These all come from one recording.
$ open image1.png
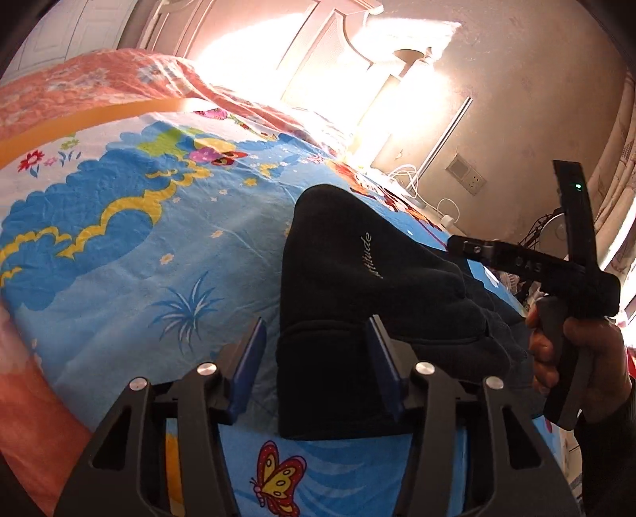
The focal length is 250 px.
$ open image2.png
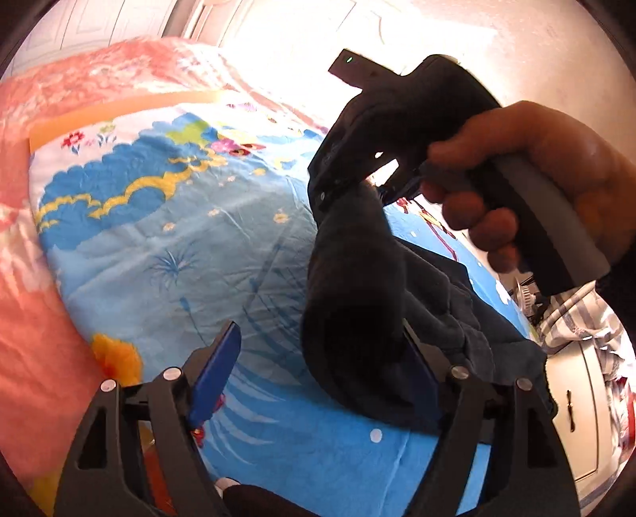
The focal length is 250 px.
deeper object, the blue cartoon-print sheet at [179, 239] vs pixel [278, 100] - Pixel [278, 100].
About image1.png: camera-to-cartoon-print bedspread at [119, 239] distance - 141 mm.
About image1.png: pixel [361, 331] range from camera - 126 mm.
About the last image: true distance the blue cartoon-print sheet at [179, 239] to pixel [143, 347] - 104 mm.
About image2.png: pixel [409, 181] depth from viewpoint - 190 mm.
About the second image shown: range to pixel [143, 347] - 124 mm.
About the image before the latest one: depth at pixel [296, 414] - 101 mm.
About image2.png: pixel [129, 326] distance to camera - 127 mm.
